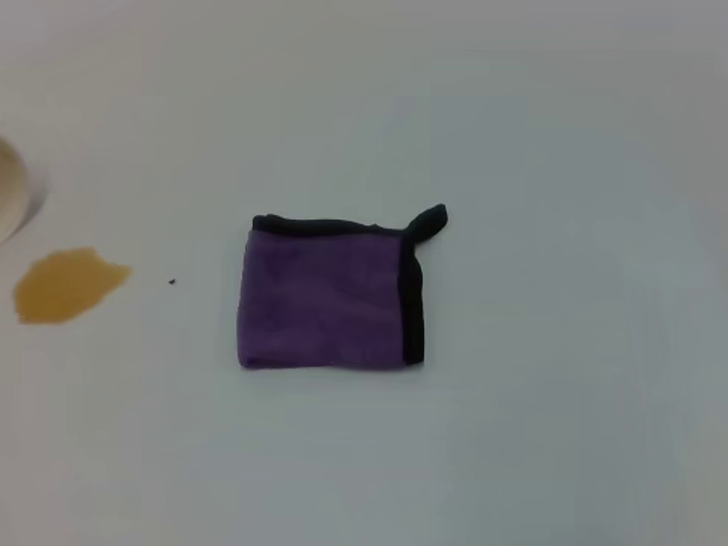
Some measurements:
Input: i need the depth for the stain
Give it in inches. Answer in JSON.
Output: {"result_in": 23}
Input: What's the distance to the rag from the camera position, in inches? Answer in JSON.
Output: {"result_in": 22}
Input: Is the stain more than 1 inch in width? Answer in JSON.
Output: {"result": true}
